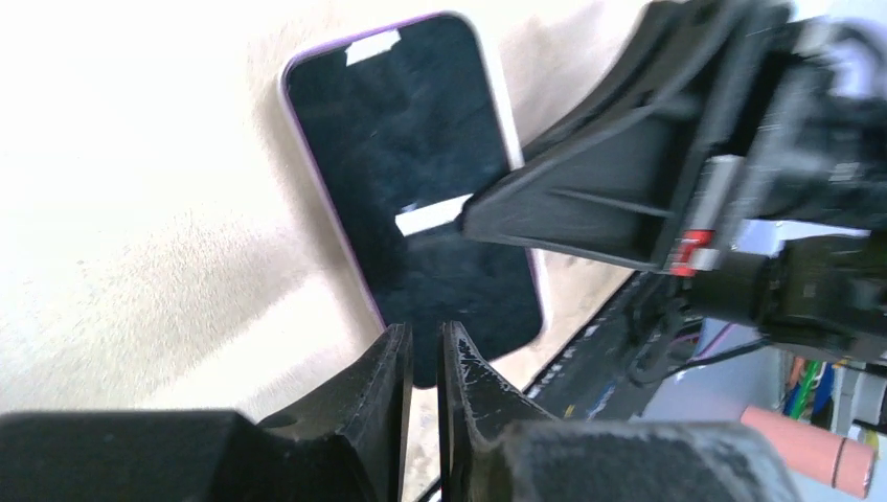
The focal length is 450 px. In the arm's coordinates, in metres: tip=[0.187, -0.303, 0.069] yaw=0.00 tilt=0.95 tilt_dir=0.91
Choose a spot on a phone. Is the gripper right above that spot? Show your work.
Phone: at (392, 94)
Going straight down, the gripper lands at: (342, 299)
Gap right in the picture ≈ 0.003 m
Gap up in the picture ≈ 0.079 m
Picture right, in the arm's axes = (cos(yaw), sin(yaw)) = (cos(0.00), sin(0.00)) = (1.000, 0.000)
Picture up, in the arm's axes = (-sin(yaw), cos(yaw)) = (0.000, 1.000)
Move = gap right × picture right + gap up × picture up = 0.003 × (1.000, 0.000) + 0.079 × (0.000, 1.000) = (0.003, 0.079) m
Goal = tip + move = (0.187, -0.303) + (0.003, 0.079) = (0.190, -0.224) m
Length of the move = √(0.003² + 0.079²) = 0.079 m
Lined up (within 0.02 m)? 0.079 ≥ 0.02, so no
